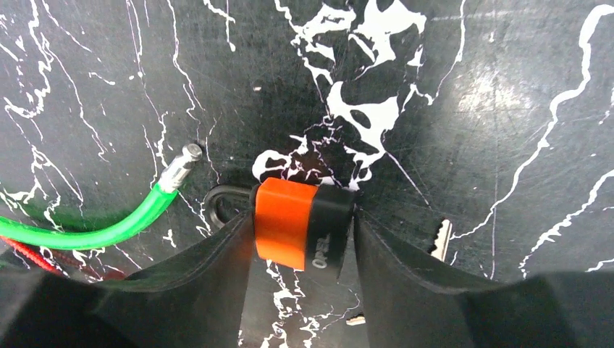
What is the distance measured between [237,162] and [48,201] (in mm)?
158

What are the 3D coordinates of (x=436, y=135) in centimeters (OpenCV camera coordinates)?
(4.9, -1.6, 11.9)

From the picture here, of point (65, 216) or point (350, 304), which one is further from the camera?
point (65, 216)

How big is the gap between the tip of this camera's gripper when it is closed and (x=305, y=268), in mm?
24

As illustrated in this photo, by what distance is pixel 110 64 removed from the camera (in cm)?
13.7

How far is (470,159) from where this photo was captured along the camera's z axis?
0.120 metres

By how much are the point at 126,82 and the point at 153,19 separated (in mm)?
34

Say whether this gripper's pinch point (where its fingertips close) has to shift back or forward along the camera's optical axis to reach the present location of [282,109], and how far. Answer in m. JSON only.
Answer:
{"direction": "back", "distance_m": 0.021}

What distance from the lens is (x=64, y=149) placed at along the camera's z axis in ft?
0.579

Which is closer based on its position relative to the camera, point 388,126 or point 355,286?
point 388,126

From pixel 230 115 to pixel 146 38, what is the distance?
4.4cm

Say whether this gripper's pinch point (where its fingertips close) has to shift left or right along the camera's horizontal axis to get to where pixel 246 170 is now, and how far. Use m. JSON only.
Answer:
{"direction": "left", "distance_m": 0.027}

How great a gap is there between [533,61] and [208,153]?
0.133 m

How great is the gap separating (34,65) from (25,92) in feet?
0.067

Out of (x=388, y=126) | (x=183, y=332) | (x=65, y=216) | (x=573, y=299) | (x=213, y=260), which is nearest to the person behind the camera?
(x=573, y=299)

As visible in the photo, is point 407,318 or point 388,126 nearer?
point 407,318

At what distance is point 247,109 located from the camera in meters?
0.132

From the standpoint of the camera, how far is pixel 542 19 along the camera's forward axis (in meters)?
0.091

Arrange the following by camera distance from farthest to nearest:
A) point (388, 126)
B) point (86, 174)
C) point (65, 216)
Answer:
point (65, 216) > point (86, 174) > point (388, 126)

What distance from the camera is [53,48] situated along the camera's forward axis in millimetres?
140

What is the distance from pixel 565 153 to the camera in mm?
110

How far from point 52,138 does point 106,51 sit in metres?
0.078

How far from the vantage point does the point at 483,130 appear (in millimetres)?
113

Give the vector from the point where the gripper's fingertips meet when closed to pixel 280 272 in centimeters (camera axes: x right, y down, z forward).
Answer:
(-1.5, 3.9, 4.2)

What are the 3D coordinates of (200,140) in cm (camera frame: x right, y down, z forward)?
(-5.0, -1.7, 14.8)

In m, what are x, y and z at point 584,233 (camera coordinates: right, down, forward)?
(0.112, 0.023, 0.126)

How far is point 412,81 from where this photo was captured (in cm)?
11.0
